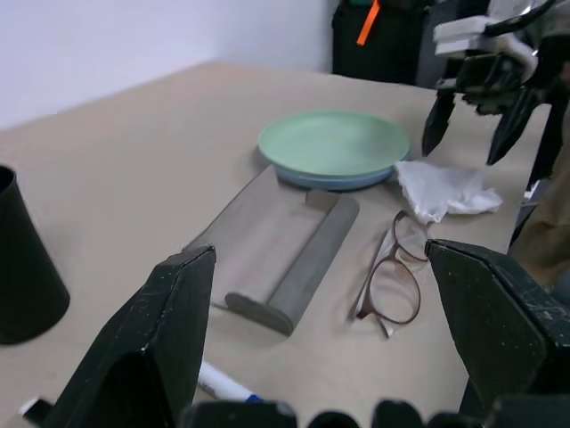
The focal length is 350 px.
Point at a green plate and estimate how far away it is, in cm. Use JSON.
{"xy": [317, 143], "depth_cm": 45.8}
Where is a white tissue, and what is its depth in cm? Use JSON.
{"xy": [436, 191], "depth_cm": 35.7}
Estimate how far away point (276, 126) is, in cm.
48.3
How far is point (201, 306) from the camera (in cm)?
8.9
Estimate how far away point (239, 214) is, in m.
0.329
